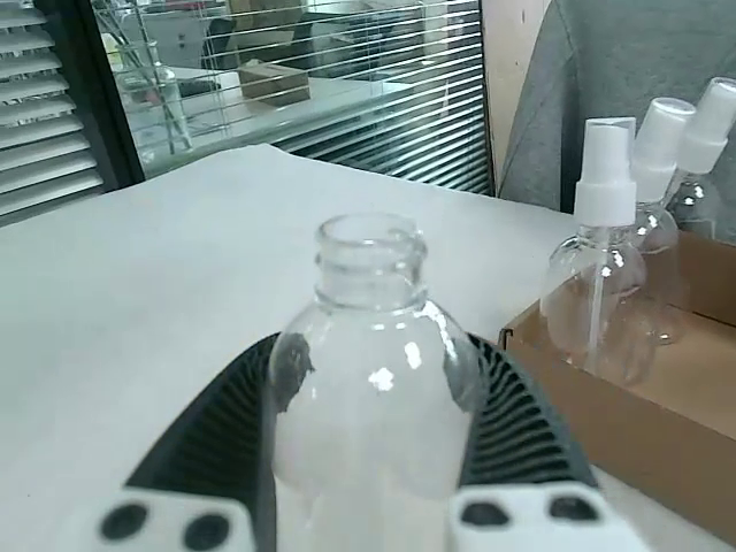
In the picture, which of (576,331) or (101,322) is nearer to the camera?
(576,331)

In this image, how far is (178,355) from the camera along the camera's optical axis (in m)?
0.33

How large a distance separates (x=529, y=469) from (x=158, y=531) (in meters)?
0.06

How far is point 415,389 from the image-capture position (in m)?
0.10

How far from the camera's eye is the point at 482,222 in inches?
19.69

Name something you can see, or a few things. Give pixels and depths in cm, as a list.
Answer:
- box wall (621, 401): 22.6 cm

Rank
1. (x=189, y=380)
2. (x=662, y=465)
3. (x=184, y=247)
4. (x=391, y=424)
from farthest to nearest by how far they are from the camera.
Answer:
1. (x=184, y=247)
2. (x=189, y=380)
3. (x=662, y=465)
4. (x=391, y=424)

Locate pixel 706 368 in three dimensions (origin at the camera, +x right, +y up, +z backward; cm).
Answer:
(18.7, -5.3, -29.8)

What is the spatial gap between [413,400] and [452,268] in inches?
13.17

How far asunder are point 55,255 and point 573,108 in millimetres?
475

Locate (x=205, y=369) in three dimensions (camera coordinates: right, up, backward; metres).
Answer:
(-0.107, -0.057, -0.320)

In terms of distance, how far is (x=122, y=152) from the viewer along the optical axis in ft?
2.22

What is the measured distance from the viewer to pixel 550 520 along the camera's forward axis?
0.07 m

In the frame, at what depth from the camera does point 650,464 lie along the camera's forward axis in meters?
0.22

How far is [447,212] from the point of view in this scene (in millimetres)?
523

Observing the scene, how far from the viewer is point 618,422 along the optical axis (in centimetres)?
23.0

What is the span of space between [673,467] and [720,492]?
0.02 metres

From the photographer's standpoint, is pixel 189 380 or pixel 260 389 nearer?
pixel 260 389
